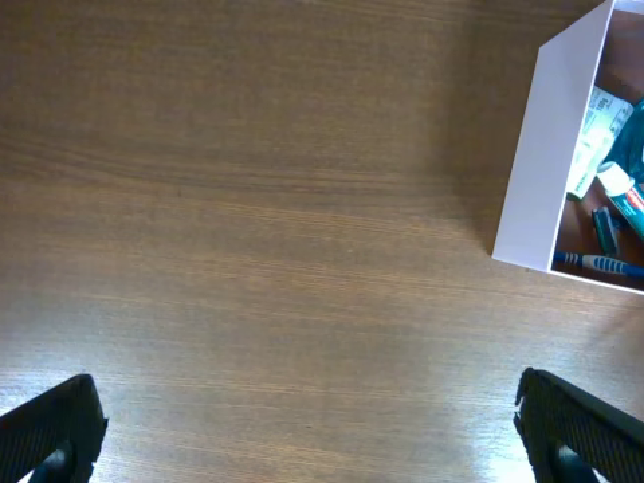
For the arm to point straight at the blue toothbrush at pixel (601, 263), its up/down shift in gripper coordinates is 0.108 m down.
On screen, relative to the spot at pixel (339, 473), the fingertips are higher.
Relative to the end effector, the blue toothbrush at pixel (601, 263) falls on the right.
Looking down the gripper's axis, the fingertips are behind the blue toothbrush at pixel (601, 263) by 0.256 m.
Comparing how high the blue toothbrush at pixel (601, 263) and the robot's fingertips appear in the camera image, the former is higher.
